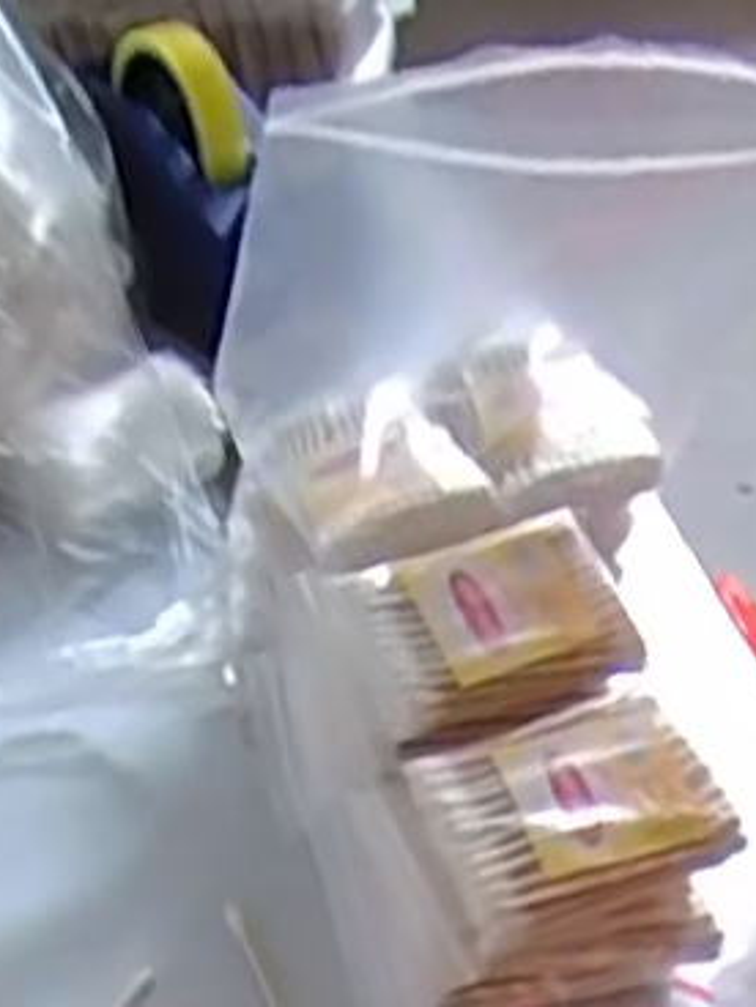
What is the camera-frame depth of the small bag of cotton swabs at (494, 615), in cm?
48.2
